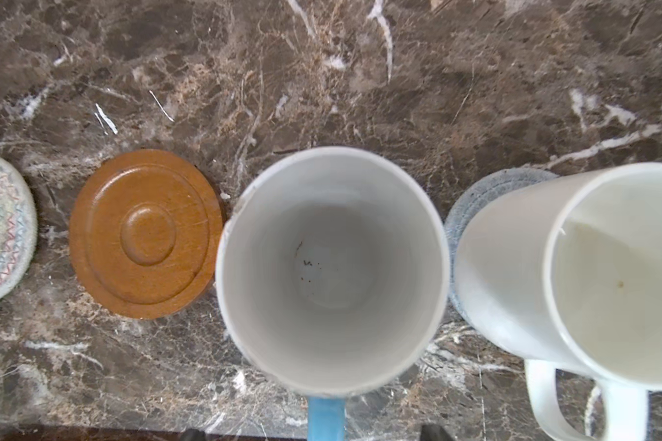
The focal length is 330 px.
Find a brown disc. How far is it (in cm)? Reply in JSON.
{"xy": [145, 225], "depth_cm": 23.0}
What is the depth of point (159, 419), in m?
0.233
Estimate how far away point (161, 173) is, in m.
0.227
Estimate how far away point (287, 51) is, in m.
0.235
